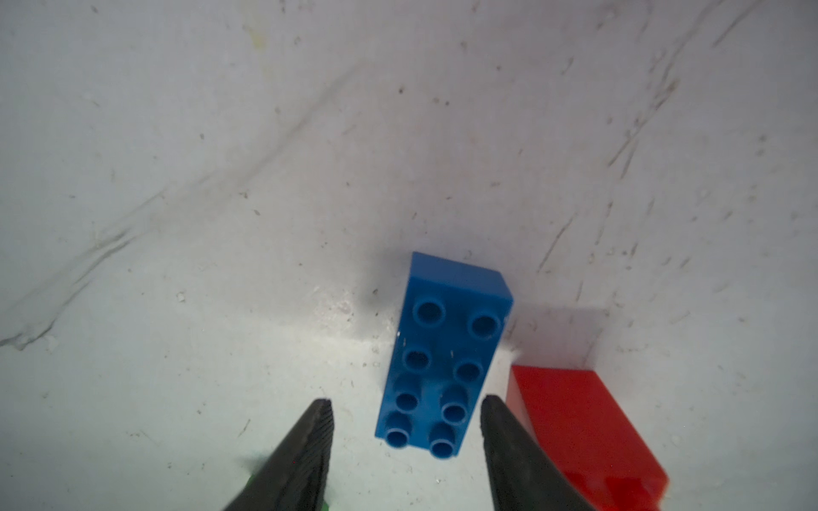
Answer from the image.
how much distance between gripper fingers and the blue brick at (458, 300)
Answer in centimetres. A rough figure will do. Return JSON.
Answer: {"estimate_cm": 4}
